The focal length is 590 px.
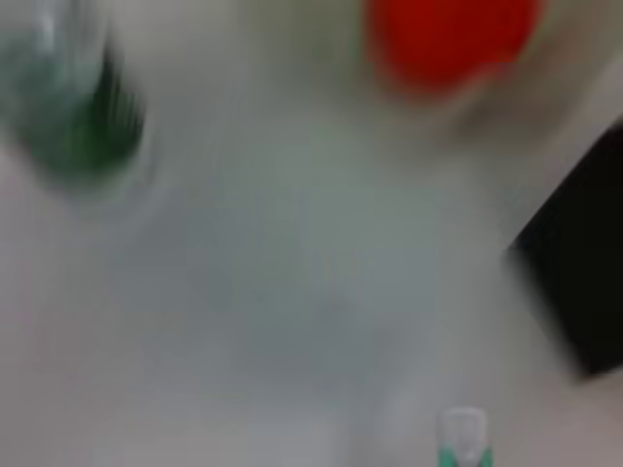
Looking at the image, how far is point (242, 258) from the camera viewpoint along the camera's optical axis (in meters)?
0.296

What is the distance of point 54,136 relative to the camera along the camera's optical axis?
0.252m

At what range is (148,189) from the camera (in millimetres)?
307

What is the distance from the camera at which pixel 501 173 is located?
30.2cm

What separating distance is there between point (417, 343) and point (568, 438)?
0.077 metres

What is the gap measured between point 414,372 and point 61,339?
17.0 cm

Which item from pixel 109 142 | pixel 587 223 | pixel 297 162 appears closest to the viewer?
pixel 587 223

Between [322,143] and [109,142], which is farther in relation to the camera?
[322,143]

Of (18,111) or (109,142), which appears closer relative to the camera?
(18,111)

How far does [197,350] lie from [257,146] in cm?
10.9

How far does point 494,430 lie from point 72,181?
0.228 m

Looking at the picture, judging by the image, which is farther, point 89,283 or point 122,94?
point 89,283

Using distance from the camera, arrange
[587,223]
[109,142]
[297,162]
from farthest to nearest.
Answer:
[297,162] → [109,142] → [587,223]

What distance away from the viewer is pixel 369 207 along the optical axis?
30.0 centimetres

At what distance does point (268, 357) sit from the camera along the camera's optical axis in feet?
0.923

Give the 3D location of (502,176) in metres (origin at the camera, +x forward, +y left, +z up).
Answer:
(0.302, -0.094, 0.030)

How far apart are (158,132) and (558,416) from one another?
242mm

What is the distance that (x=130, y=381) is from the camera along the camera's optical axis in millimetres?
280

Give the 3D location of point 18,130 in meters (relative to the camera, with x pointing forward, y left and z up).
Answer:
(0.245, 0.123, 0.043)

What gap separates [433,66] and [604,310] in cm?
13.5

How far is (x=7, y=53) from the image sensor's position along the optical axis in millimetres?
210

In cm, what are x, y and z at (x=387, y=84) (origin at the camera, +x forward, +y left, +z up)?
(31.8, -3.8, 8.1)

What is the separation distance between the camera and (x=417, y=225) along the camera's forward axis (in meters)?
0.297
